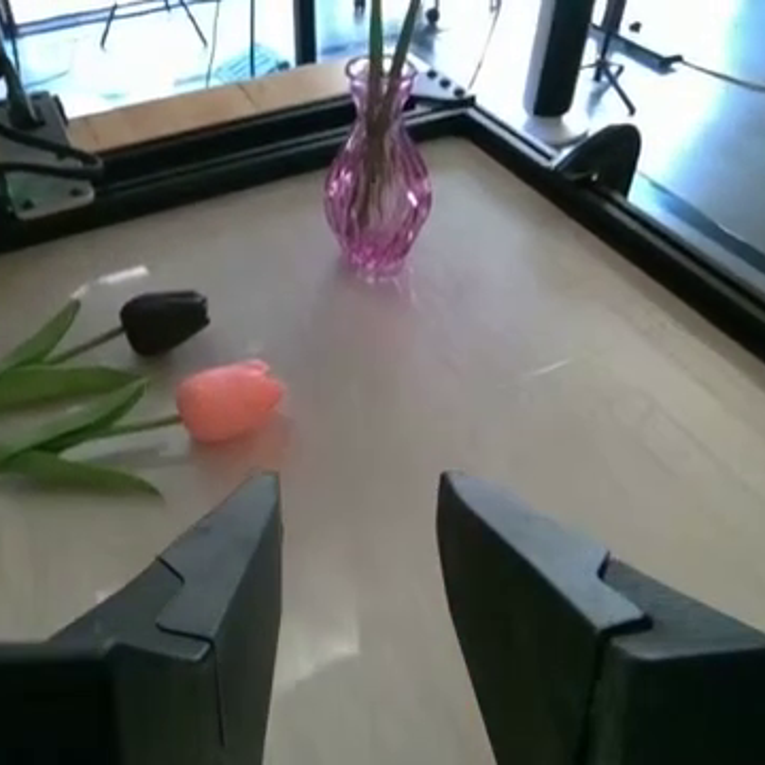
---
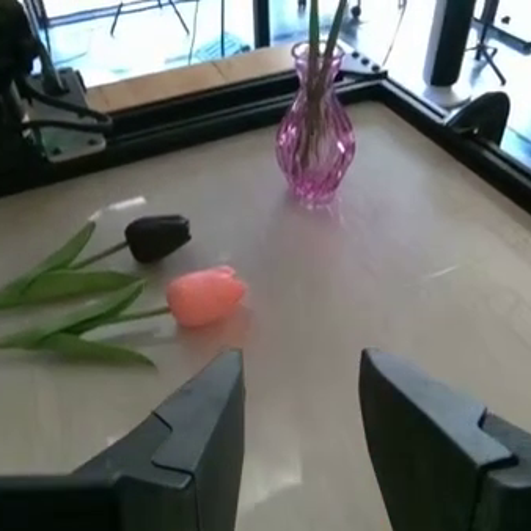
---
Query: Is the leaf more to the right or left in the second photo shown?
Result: left
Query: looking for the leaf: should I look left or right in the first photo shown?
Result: left
